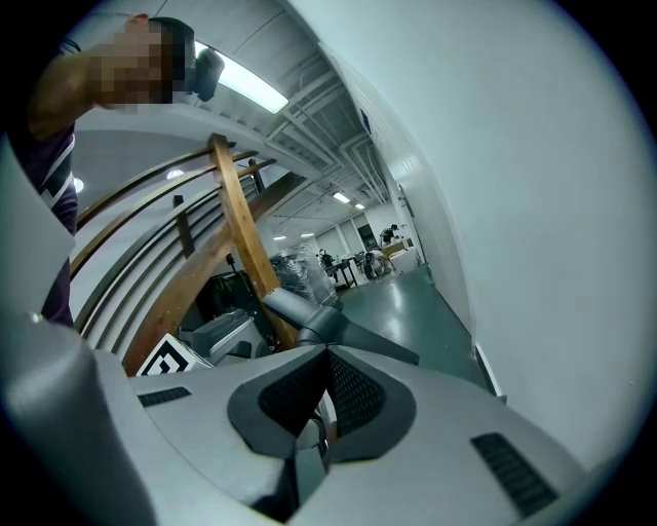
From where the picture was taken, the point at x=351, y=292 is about 3.15 m away.
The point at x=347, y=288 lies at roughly 3.52 m from the camera.
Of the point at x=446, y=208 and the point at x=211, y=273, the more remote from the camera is the point at x=211, y=273.
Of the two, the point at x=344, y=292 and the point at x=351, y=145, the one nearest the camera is the point at x=351, y=145.
